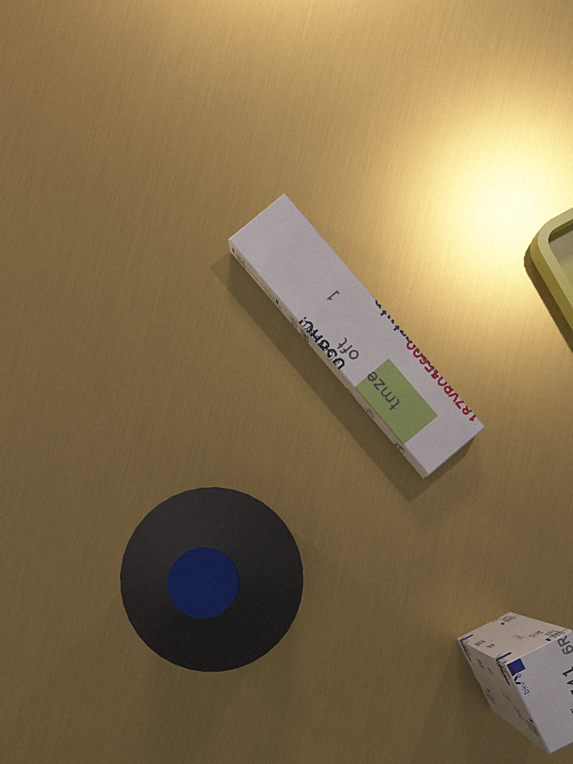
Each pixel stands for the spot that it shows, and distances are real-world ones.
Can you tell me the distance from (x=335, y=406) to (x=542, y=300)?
153mm

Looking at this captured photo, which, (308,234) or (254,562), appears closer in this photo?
(254,562)

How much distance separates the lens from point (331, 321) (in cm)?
90.2

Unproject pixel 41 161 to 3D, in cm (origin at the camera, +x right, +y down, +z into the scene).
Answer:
(-16.2, -14.6, 95.4)

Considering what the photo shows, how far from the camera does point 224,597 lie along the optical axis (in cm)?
61.4

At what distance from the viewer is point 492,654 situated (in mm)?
772

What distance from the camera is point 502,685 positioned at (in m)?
0.78

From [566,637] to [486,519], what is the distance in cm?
21.0

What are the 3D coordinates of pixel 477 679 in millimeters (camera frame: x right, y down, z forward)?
(120, 187, 909)

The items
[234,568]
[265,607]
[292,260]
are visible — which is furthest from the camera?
[292,260]

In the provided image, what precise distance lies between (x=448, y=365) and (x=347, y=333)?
0.08 metres

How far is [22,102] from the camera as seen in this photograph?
3.145 feet

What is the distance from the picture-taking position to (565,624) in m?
0.92

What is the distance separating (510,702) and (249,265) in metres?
0.31

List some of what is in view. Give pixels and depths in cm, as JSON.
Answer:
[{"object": "box", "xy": [526, 676], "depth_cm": 72.0}]

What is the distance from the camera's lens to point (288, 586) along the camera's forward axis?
0.68 metres

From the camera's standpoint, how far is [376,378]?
898mm

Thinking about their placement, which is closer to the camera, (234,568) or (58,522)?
(234,568)
